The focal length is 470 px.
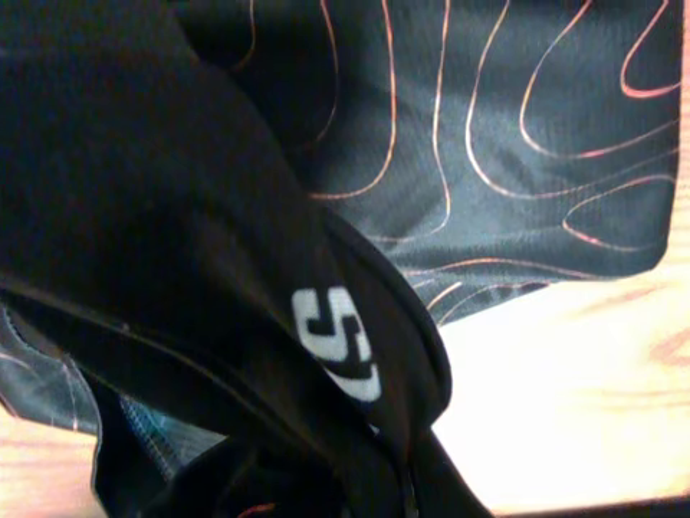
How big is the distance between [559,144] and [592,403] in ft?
0.573

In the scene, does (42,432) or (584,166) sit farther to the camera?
(42,432)

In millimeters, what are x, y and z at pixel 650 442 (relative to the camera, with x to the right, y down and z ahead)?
(187, 112, 270)

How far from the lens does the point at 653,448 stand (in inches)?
10.73

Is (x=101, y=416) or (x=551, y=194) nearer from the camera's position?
(x=551, y=194)

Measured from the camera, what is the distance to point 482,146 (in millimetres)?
144

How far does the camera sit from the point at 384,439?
0.080 meters

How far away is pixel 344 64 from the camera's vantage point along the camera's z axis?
0.418 feet

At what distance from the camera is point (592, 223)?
0.156m

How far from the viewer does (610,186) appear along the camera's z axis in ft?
0.485

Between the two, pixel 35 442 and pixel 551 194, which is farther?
pixel 35 442

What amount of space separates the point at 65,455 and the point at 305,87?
24.2 cm

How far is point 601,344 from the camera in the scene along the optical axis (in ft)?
0.736

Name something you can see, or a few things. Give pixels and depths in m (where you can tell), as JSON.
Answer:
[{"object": "jersey", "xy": [489, 131], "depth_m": 0.141}, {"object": "white logo", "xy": [334, 343]}]

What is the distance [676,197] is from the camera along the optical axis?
0.179 metres

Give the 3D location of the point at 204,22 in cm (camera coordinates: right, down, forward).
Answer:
(-3.7, -6.4, 12.8)

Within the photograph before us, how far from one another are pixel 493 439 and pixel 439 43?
221mm

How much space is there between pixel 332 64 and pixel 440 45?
0.030m
